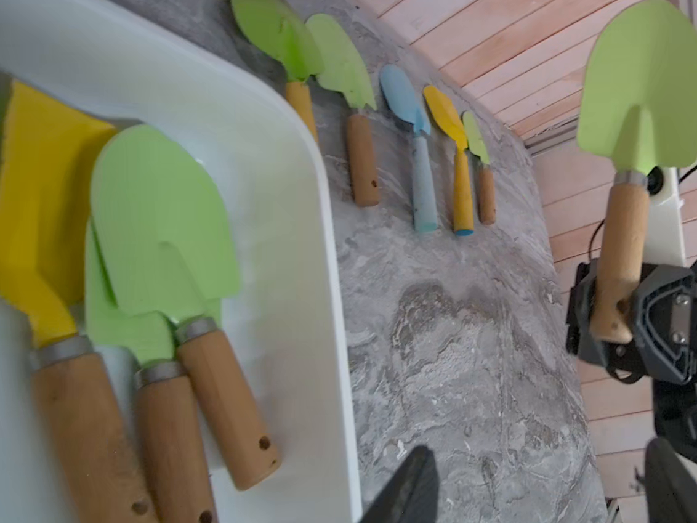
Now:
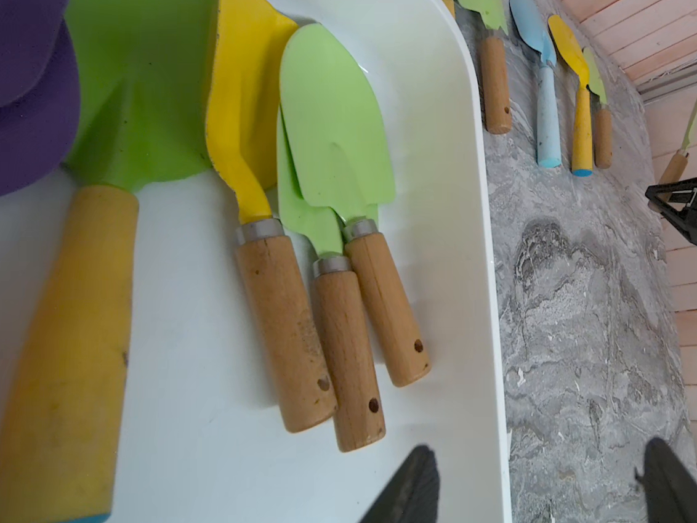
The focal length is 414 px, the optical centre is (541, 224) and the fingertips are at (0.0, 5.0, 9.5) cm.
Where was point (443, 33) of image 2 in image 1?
[286, 127]
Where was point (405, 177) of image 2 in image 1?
[253, 265]
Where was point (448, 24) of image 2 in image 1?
[290, 119]
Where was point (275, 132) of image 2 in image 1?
[83, 242]
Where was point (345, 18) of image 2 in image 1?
[174, 115]
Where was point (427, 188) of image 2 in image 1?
[276, 275]
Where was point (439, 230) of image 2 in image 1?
[288, 317]
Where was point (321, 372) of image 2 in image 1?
[138, 494]
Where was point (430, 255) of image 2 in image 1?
[281, 344]
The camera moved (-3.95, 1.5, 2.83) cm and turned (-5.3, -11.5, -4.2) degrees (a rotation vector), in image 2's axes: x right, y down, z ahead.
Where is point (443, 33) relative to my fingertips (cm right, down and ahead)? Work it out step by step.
In image 1: (286, 127)
Lens distortion: small
Corrected for the turn = (286, 127) rotated by (5.3, 11.5, 4.2) degrees = (393, 82)
Disparity in x = 393 - 443 = -50 px
Pixels from centre = 393 - 541 = -148 px
Depth = (focal length * move right - pixels from centre * move ahead) / disparity = (414 * (-3.95) - (-148) * 2.83) / (-50) = (-1635.3 - (-418.84)) / (-50) = -1216.46 / (-50) = 24.3 cm
Right of the camera ~ -5.8 cm
Down from the camera ~ -10.5 cm
From the fingertips = (right, down, depth) - fingertips = (-5.8, -10.5, 24.3) - (0.0, 5.0, 9.5) = (-5.8, -15.5, 14.8) cm
Would closing now pinch that exact spot? no
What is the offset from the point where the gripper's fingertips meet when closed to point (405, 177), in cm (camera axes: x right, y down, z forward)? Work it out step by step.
In image 1: (253, 265)
Lens distortion: small
Corrected for the turn = (253, 265) rotated by (5.3, 11.5, 4.2) degrees = (362, 208)
Disparity in x = 362 - 405 = -43 px
Pixels from centre = 362 - 541 = -179 px
Depth = (focal length * move right - pixels from centre * move ahead) / disparity = (414 * (-3.95) - (-179) * 2.83) / (-43) = (-1635.3 - (-506.57)) / (-43) = -1128.73 / (-43) = 26.2 cm
Right of the camera ~ -8.6 cm
Down from the camera ~ -2.8 cm
From the fingertips = (right, down, depth) - fingertips = (-8.6, -2.8, 26.2) - (0.0, 5.0, 9.5) = (-8.6, -7.8, 16.7) cm
Would closing now pinch that exact spot? no
